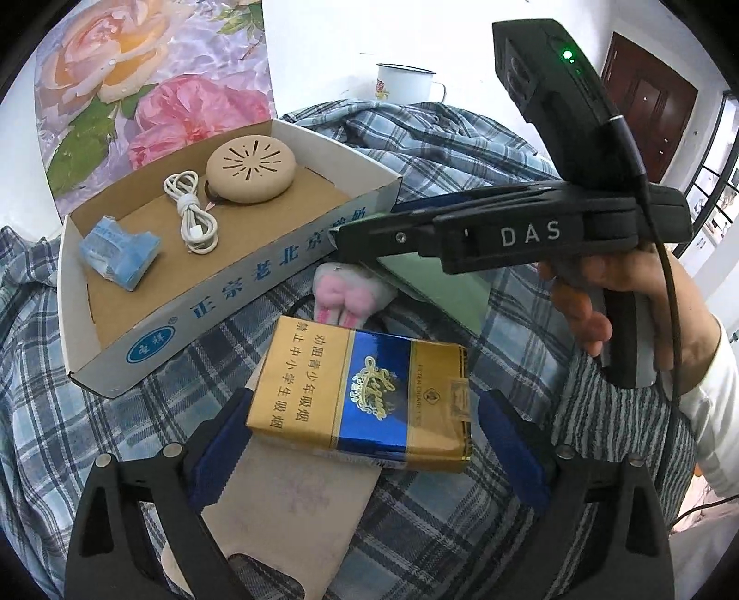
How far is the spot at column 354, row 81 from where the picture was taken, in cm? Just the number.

42.1

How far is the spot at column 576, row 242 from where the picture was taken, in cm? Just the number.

7.0

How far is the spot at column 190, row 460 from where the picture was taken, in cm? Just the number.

6.1

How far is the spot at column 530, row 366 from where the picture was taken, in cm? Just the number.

15.3

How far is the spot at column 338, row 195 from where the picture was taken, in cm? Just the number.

23.1

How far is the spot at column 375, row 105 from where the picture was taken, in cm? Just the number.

26.4

